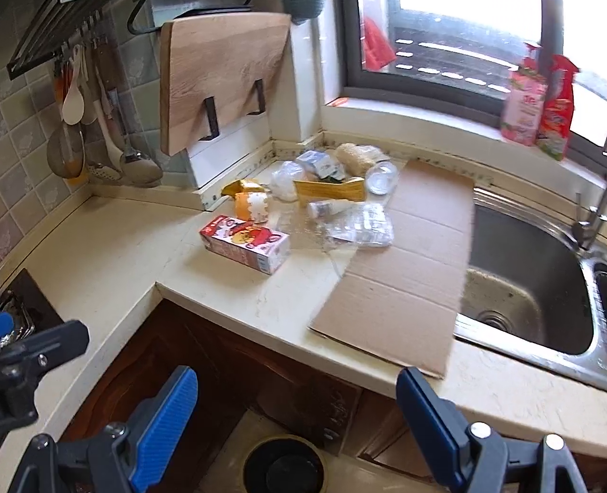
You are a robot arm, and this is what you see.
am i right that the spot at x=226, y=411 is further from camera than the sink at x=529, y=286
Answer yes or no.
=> Yes.
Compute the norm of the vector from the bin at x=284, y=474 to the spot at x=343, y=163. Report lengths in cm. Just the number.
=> 92.9
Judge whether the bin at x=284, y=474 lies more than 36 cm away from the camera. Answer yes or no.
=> Yes.
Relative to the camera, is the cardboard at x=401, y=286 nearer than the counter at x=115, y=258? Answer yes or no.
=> Yes.
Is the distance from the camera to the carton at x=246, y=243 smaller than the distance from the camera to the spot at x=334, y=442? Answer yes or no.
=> Yes.
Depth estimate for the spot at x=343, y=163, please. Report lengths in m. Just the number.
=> 0.595
